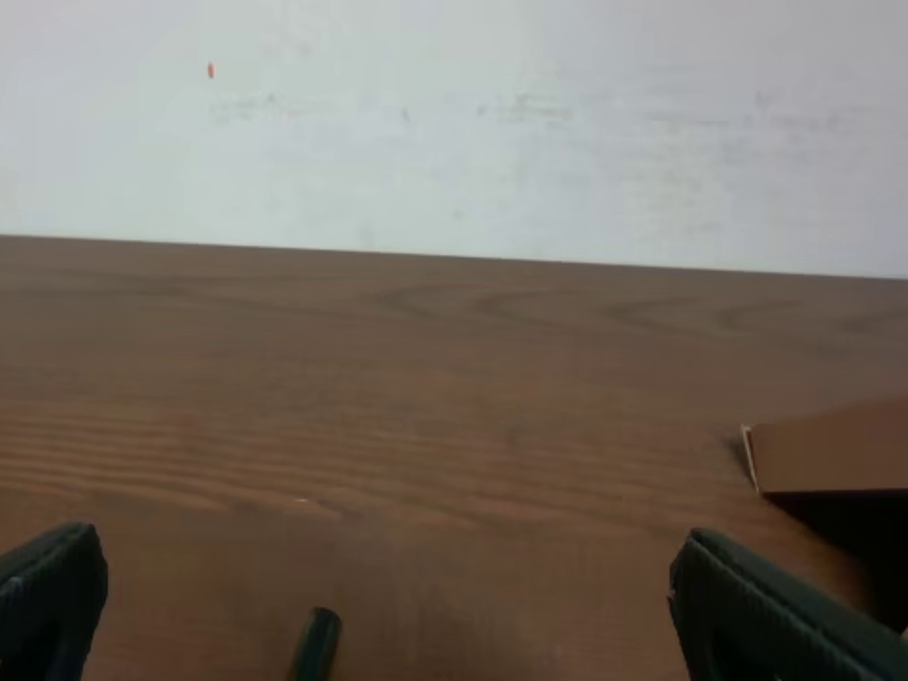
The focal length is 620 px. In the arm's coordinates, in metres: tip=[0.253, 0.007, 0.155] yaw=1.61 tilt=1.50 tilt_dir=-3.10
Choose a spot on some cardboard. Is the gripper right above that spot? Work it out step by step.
Cardboard: at (895, 447)
Spot straight below the gripper: below the picture
Offset right in the picture ~ 0.215 m
Offset up in the picture ~ 0.134 m
Picture right, in the arm's axes = (cos(yaw), sin(yaw)) = (cos(1.61), sin(1.61)) = (-0.039, 0.999)
Picture up, in the arm's axes = (-sin(yaw), cos(yaw)) = (-0.999, -0.039)
Move = offset right * picture right + offset up * picture up = 0.215 * (-0.039, 0.999) + 0.134 * (-0.999, -0.039) = (-0.142, 0.210) m
New position = tip + move = (0.253, 0.007) + (-0.142, 0.210) = (0.111, 0.217) m
Length of the move = sqrt((-0.142)**2 + 0.210**2) = 0.254 m
Lined up (within 0.02 m)? 0.254 >= 0.02, so no
